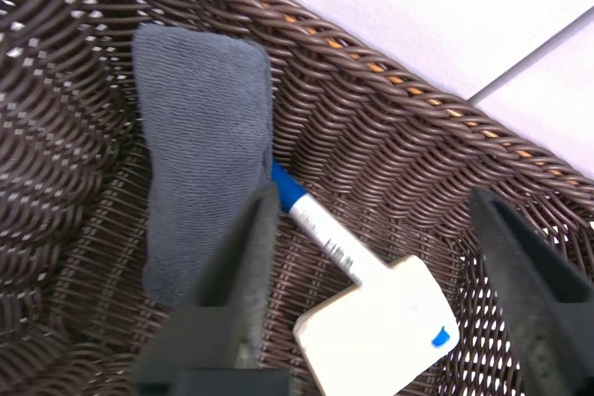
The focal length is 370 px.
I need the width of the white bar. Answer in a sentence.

The breadth of the white bar is about 9.0cm.

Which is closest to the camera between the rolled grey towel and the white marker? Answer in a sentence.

In this photo, of the rolled grey towel and the white marker, the one closer to the camera is the rolled grey towel.

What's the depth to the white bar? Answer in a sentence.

The camera is separated from the white bar by 20.6cm.

